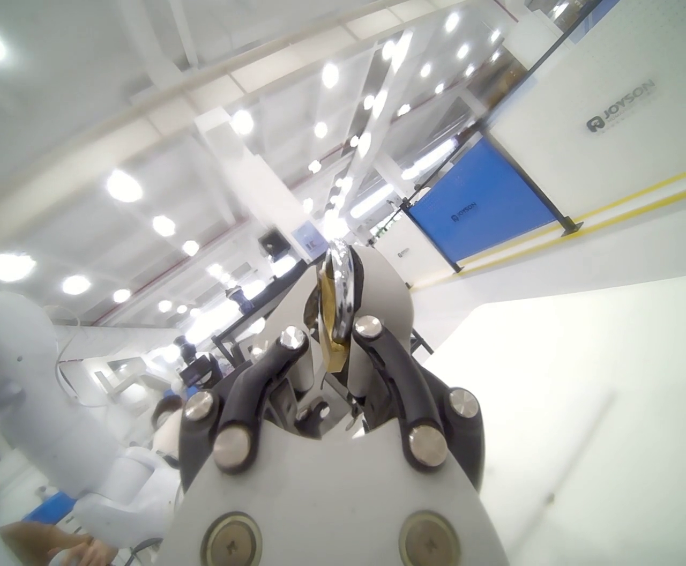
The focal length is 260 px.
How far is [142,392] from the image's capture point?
4996 mm

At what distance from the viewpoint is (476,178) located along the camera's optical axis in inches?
93.83

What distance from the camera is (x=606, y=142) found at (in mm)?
1486

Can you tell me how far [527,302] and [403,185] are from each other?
630.0 centimetres

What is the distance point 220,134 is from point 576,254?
342.5cm

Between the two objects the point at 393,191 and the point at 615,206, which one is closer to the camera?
the point at 615,206

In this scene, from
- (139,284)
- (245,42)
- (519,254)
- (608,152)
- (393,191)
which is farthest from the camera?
(393,191)

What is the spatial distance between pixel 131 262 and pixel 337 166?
14.878ft

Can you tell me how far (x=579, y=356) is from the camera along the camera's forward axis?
0.34 m

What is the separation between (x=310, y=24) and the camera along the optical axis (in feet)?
10.21

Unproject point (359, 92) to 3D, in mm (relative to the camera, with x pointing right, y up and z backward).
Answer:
(419, 3228, -4468)

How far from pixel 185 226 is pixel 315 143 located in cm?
286.3

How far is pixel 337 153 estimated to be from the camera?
562.6 centimetres

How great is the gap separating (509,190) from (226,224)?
16.294 feet

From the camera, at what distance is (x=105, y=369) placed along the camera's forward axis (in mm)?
4835

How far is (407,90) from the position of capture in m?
4.93

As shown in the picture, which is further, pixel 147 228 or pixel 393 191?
pixel 393 191

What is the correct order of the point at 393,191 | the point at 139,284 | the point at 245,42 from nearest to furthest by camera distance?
the point at 245,42, the point at 139,284, the point at 393,191

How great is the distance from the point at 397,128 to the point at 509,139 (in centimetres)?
455.8

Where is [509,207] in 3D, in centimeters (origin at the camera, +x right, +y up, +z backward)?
(161.7, 61.7, -232.9)

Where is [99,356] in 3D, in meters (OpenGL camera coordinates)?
(-4.567, -1.603, -4.782)

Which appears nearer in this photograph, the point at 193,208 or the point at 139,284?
the point at 193,208

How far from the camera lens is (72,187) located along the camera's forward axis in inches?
89.17
